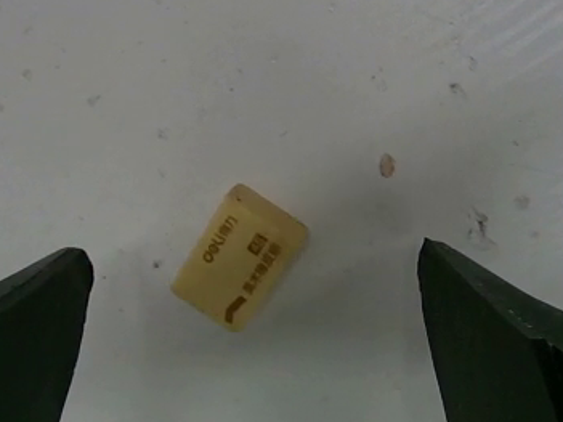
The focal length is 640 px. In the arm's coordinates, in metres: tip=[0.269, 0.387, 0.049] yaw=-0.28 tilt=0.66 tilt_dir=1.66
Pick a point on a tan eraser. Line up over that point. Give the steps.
Tan eraser: at (249, 243)
Spot straight below the gripper: (261, 248)
Offset right in the picture ≈ -0.002 m
Offset up in the picture ≈ 0.001 m
Picture right, in the arm's axes = (cos(yaw), sin(yaw)) = (cos(-0.28), sin(-0.28)) = (0.961, -0.276)
Picture up, in the arm's axes = (-sin(yaw), cos(yaw)) = (0.276, 0.961)
Move = offset right * picture right + offset up * picture up = -0.002 * (0.961, -0.276) + 0.001 * (0.276, 0.961) = (-0.002, 0.002) m
New position = tip + move = (0.269, 0.387) + (-0.002, 0.002) = (0.267, 0.389) m
Distance to move = sqrt((-0.002)^2 + 0.002^2) = 0.003 m
Lined up before moving (within 0.02 m)? 0.003 < 0.02, so yes
